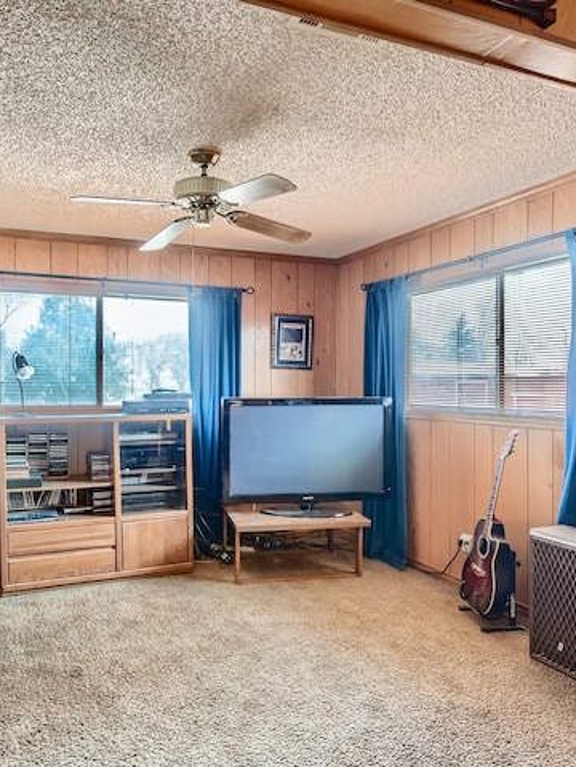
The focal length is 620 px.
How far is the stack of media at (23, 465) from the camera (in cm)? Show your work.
Opposite edges: (23, 434), (23, 487)
Physical span ~ 35.8 cm
Span in pixels = 487 - 434 = 53 px
Distance from the camera = focal length * physical span / span in pixels = 620 * 35.8 / 53 = 418.8 cm
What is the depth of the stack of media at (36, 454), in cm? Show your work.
Opposite edges: (38, 432), (39, 475)
Physical span ~ 30.2 cm
Span in pixels = sqrt((39 - 38)**2 + (475 - 432)**2) = 43 px
Distance from the camera = focal length * physical span / span in pixels = 620 * 30.2 / 43 = 435.4 cm
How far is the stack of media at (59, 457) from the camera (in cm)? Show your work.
Opposite edges: (57, 432), (57, 476)
Physical span ~ 31.6 cm
Span in pixels = 476 - 432 = 44 px
Distance from the camera = focal length * physical span / span in pixels = 620 * 31.6 / 44 = 445.3 cm
